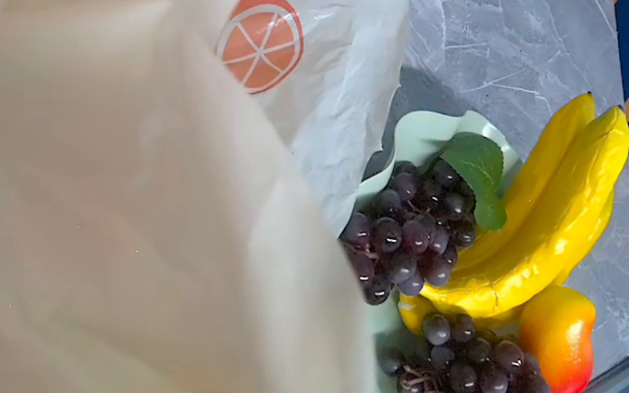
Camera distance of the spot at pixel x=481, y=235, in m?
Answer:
0.406 m.
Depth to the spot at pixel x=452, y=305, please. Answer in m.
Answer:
0.387 m.
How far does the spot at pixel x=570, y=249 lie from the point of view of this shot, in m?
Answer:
0.378 m.
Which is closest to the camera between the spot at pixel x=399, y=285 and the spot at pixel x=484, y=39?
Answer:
The spot at pixel x=399, y=285.
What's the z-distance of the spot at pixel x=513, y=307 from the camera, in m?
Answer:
0.397 m.
